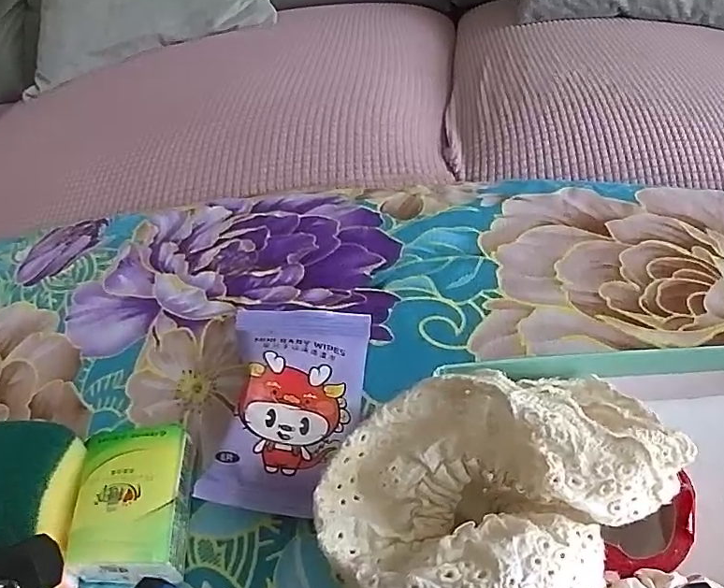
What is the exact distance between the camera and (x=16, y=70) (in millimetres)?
932

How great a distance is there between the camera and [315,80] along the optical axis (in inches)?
20.99

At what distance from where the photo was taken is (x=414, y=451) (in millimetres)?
165

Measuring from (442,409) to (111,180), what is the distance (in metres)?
0.40

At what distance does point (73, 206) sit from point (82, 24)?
0.46m

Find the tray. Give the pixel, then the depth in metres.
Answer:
(718, 354), 0.197 metres

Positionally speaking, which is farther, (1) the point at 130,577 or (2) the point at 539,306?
(2) the point at 539,306

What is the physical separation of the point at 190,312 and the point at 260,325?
0.07 metres

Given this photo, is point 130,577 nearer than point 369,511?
No

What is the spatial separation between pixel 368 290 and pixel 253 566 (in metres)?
0.15

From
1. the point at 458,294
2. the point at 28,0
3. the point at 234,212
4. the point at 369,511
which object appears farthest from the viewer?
the point at 28,0

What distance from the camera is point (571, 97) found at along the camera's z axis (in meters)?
0.44

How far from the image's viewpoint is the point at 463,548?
0.425 feet

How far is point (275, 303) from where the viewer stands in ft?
0.98

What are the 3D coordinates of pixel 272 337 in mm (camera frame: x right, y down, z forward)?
(-39, 18, 248)

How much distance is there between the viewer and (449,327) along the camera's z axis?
0.27 m

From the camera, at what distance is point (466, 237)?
0.31 metres

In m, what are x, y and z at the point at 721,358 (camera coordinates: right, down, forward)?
(0.143, 0.020, 0.198)
